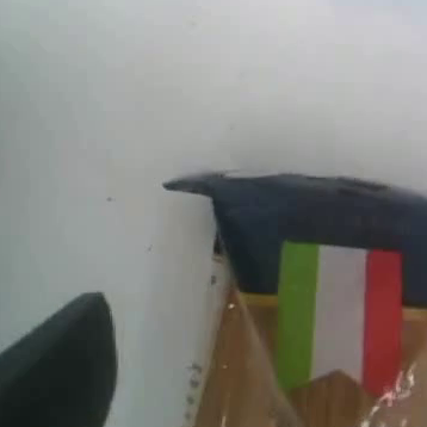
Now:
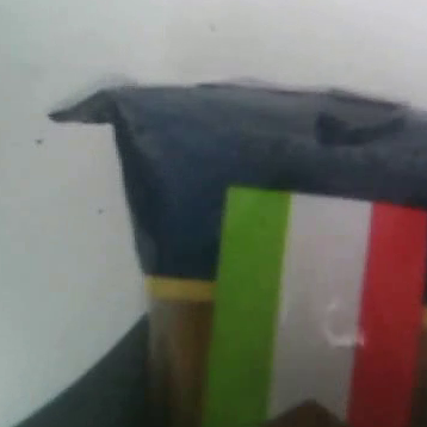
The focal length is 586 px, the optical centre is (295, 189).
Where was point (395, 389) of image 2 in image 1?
moved
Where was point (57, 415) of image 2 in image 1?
on the gripper
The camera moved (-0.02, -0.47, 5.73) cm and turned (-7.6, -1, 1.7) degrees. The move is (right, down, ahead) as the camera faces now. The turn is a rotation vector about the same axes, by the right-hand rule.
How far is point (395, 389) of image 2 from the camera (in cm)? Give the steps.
In image 1: it moved, so can't triangulate
Estimated depth ≈ 8.3 cm
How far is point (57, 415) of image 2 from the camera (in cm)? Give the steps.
In image 1: it moves with the camera, so can't triangulate
Estimated depth ≈ 7.3 cm
